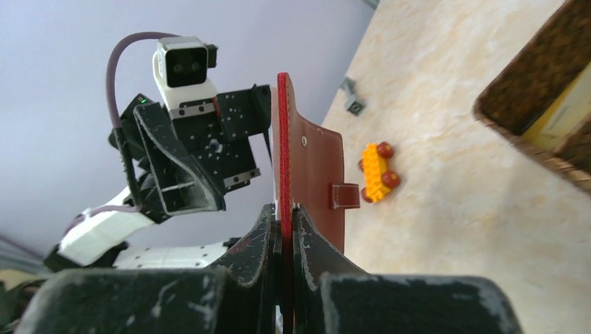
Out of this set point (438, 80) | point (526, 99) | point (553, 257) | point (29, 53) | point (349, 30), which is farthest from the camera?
point (349, 30)

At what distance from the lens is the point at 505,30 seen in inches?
15.57

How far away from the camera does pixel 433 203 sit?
38.2cm

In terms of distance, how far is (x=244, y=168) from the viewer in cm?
30.1

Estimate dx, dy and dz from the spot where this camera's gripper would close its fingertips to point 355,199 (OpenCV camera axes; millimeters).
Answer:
(51, 3, 90)

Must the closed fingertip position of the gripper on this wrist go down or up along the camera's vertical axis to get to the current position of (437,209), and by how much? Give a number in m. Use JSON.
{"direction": "down", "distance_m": 0.030}

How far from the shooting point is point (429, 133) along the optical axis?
443 millimetres

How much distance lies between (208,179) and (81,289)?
212mm

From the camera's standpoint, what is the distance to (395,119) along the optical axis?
0.534 m

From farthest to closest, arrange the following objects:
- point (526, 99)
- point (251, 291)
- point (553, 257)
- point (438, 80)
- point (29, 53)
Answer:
point (29, 53) → point (438, 80) → point (526, 99) → point (553, 257) → point (251, 291)

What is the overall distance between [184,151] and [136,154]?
0.108 meters

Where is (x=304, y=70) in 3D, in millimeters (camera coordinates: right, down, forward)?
(26, -279, 851)

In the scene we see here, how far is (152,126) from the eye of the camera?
0.843ft

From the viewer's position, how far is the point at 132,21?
700mm

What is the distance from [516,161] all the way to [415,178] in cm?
13.6

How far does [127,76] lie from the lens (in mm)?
709

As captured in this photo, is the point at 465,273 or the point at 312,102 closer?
the point at 465,273

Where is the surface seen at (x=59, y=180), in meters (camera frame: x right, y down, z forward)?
(-0.542, 0.026, 0.684)

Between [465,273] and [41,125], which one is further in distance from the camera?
[41,125]

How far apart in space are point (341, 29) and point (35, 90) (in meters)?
0.771

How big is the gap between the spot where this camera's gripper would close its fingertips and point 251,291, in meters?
0.108

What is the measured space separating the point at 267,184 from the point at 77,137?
0.469 m

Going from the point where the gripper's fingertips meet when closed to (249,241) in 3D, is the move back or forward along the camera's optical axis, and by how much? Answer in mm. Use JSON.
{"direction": "back", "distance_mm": 55}

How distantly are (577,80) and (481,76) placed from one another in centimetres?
12.6

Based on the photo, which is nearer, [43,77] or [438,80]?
[438,80]

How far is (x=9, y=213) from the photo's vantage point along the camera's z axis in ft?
2.165

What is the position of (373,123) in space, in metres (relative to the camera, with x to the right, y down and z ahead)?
(0.153, -0.090, 0.590)
